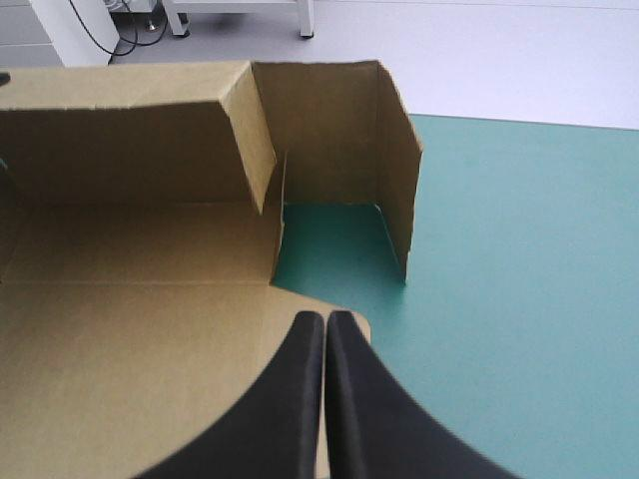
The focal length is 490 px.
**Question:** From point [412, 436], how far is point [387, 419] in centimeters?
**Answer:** They're about 0.6 cm apart.

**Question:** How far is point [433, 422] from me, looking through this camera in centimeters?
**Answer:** 7.5 cm or so.

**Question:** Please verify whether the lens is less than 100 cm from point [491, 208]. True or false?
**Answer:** True.

